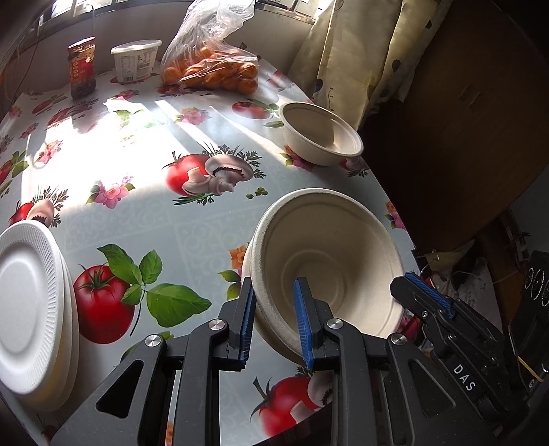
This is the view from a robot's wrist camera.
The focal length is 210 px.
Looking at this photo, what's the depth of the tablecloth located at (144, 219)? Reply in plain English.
17.4 cm, roughly.
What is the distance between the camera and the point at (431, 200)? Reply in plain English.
About 71.2 cm from the camera.
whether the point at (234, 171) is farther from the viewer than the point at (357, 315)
Yes.
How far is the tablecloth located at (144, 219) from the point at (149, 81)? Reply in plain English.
I'd say 37.1 cm.
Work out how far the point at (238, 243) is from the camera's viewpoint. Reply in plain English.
About 19.5 cm.
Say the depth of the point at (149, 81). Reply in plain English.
The camera is 31.2 cm from the point at (149, 81).
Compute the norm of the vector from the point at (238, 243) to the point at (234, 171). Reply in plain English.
Roughly 9.4 cm.
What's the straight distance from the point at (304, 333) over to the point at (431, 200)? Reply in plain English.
Somewhere around 93.2 cm.
